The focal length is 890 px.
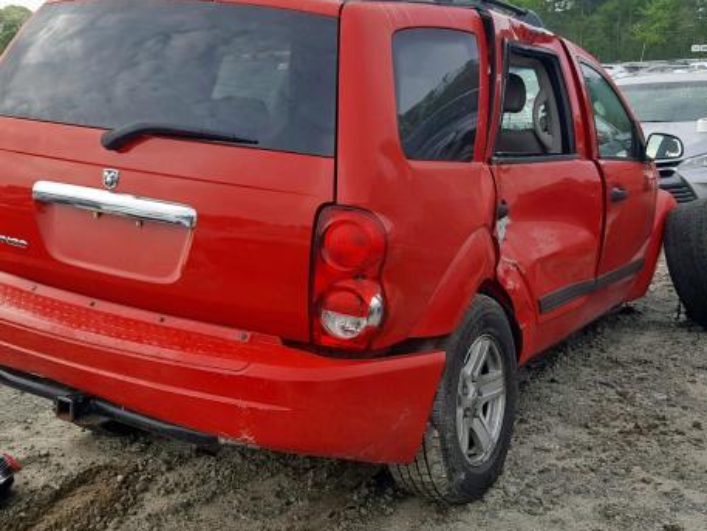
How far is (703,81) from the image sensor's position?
385 inches

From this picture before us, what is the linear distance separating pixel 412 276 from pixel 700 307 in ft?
10.6

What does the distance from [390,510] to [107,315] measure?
4.23 feet

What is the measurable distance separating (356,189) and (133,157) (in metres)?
0.72

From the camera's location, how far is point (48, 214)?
2955mm

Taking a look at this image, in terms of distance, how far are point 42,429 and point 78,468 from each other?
0.51 meters

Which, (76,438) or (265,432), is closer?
(265,432)

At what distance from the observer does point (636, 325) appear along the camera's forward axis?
582 centimetres

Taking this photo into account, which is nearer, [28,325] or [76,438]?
[28,325]

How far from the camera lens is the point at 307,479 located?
3.56 meters

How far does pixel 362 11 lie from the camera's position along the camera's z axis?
2786 mm

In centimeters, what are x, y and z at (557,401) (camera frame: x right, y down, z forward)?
(100, 67, 444)

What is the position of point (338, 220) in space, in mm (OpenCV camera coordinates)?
(-46, -131, 2598)

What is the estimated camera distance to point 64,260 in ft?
9.68

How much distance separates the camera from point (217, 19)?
2851 millimetres

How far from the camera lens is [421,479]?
315cm

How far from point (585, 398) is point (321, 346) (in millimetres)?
2251

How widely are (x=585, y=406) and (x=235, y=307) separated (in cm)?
232

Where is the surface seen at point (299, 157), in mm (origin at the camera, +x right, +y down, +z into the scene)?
(-161, -321, 2623)

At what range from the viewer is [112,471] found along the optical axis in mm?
3575

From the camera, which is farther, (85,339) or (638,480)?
(638,480)
